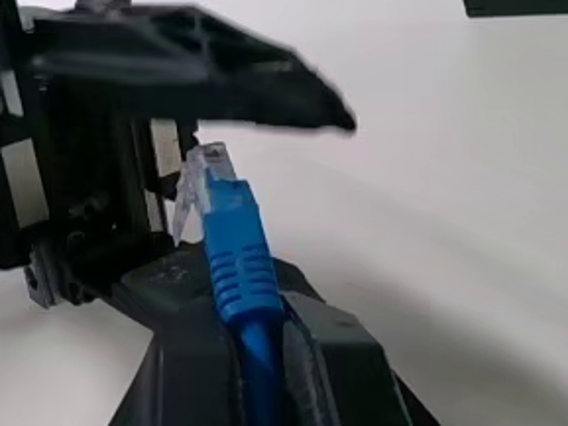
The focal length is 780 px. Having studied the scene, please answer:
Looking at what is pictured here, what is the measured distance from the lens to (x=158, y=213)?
0.182 m

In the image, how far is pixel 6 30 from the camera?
6.18 inches

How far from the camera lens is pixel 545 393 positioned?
0.623 ft

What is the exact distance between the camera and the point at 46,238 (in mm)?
175

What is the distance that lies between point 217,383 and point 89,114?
111 millimetres

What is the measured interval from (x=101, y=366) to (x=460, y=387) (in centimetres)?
11.7

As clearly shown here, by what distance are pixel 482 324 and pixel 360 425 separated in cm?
15.0

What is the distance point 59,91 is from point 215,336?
0.100 m

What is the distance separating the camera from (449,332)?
0.698 feet

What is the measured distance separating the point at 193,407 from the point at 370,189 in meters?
0.203

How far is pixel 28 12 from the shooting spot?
16.6 cm

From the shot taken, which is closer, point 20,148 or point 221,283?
point 221,283

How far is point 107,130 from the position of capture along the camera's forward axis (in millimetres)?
171

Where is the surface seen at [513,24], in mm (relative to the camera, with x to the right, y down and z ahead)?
(82, -68, 299)

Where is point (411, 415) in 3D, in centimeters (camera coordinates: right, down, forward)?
(1.2, 1.9, 7.3)

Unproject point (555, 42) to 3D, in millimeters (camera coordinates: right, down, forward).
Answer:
(91, -58, 283)

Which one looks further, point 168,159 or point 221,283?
point 168,159

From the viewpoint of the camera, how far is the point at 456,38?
0.309m

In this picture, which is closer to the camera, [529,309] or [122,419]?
[122,419]

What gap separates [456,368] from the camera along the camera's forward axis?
0.204m

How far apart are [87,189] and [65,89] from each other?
2.6 centimetres
